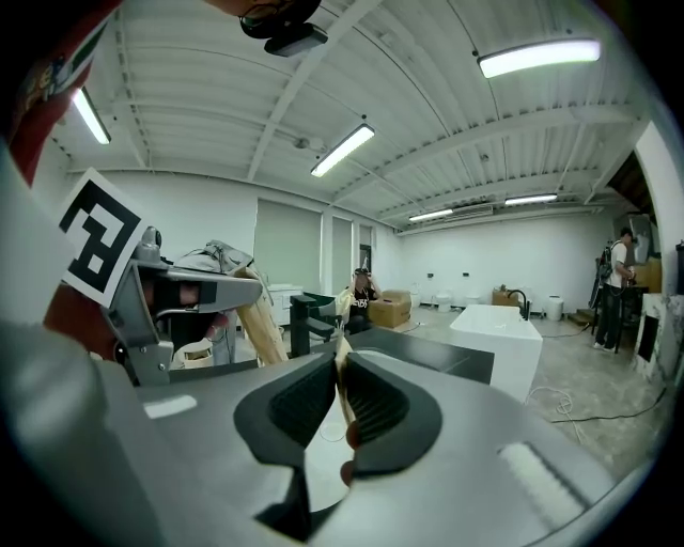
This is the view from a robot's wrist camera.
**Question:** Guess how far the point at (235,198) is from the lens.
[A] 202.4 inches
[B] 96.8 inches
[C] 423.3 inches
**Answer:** [B]

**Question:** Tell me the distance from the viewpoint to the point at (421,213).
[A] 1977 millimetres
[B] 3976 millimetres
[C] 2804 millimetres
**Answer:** [B]

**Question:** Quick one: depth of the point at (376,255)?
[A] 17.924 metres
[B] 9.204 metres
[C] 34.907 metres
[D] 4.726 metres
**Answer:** [D]

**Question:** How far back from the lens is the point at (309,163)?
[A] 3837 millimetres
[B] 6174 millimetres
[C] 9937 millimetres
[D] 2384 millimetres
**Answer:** [D]

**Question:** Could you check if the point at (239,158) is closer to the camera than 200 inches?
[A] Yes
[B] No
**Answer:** [A]

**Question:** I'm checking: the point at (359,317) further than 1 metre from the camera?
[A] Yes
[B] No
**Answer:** [A]

